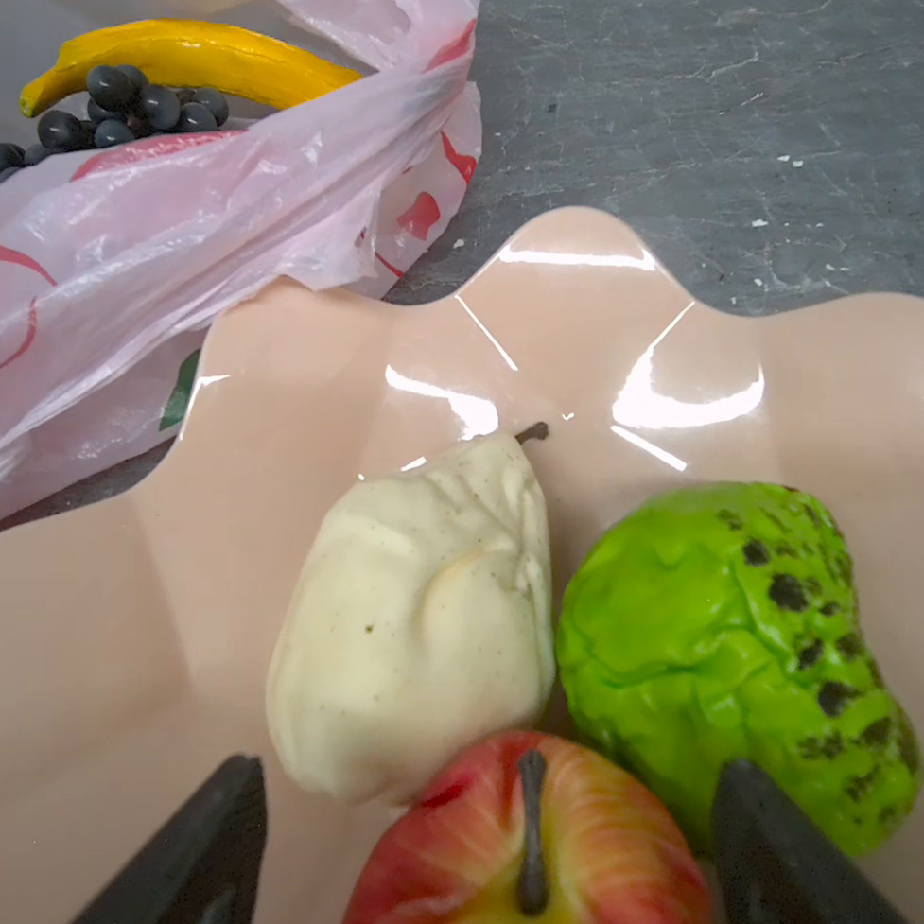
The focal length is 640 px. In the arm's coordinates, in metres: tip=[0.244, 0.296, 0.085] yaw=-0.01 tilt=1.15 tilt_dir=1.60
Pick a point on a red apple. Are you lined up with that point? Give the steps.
Red apple: at (527, 876)
Going straight down, the gripper lands at: (490, 802)
Offset right in the picture ≈ 0.005 m
Offset up in the picture ≈ -0.010 m
Picture right, in the arm's axes = (cos(yaw), sin(yaw)) = (cos(-0.01), sin(-0.01)) = (1.000, -0.010)
Picture up, in the arm's axes = (-sin(yaw), cos(yaw)) = (0.010, 1.000)
Move = offset right * picture right + offset up * picture up = 0.005 * (1.000, -0.010) + (-0.010) * (0.010, 1.000) = (0.005, -0.010) m
Target = tip + move = (0.244, 0.296) + (0.005, -0.010) = (0.249, 0.286) m
Length of the move = sqrt(0.005^2 + (-0.010)^2) = 0.011 m
Lined up (within 0.02 m)? 0.011 < 0.02, so yes
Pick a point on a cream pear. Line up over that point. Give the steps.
Cream pear: at (409, 620)
Going straight down, the gripper lands at: (490, 802)
Offset right in the picture ≈ -0.016 m
Offset up in the picture ≈ 0.030 m
Picture right, in the arm's axes = (cos(yaw), sin(yaw)) = (cos(-0.01), sin(-0.01)) = (1.000, -0.010)
Picture up, in the arm's axes = (-sin(yaw), cos(yaw)) = (0.010, 1.000)
Move = offset right * picture right + offset up * picture up = -0.016 * (1.000, -0.010) + 0.030 * (0.010, 1.000) = (-0.016, 0.030) m
Target = tip + move = (0.244, 0.296) + (-0.016, 0.030) = (0.228, 0.326) m
Length of the move = sqrt((-0.016)^2 + 0.030^2) = 0.034 m
Lined up to begin with (within 0.02 m)? 0.034 >= 0.02, so no
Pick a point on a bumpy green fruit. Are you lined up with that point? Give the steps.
Bumpy green fruit: at (713, 639)
Going straight down, the gripper lands at: (490, 802)
Offset right in the picture ≈ 0.040 m
Offset up in the picture ≈ 0.022 m
Picture right, in the arm's axes = (cos(yaw), sin(yaw)) = (cos(-0.01), sin(-0.01)) = (1.000, -0.010)
Picture up, in the arm's axes = (-sin(yaw), cos(yaw)) = (0.010, 1.000)
Move = offset right * picture right + offset up * picture up = 0.040 * (1.000, -0.010) + 0.022 * (0.010, 1.000) = (0.040, 0.022) m
Target = tip + move = (0.244, 0.296) + (0.040, 0.022) = (0.284, 0.318) m
Length of the move = sqrt(0.040^2 + 0.022^2) = 0.046 m
Lined up (within 0.02 m)? 0.046 >= 0.02, so no
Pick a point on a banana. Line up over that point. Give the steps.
Banana: at (202, 55)
Going straight down, the gripper lands at: (490, 802)
Offset right in the picture ≈ -0.129 m
Offset up in the picture ≈ 0.288 m
Picture right, in the arm's axes = (cos(yaw), sin(yaw)) = (cos(-0.01), sin(-0.01)) = (1.000, -0.010)
Picture up, in the arm's axes = (-sin(yaw), cos(yaw)) = (0.010, 1.000)
Move = offset right * picture right + offset up * picture up = -0.129 * (1.000, -0.010) + 0.288 * (0.010, 1.000) = (-0.126, 0.289) m
Target = tip + move = (0.244, 0.296) + (-0.126, 0.289) = (0.118, 0.585) m
Length of the move = sqrt((-0.126)^2 + 0.289^2) = 0.315 m
Lined up to begin with (within 0.02 m)? 0.315 >= 0.02, so no
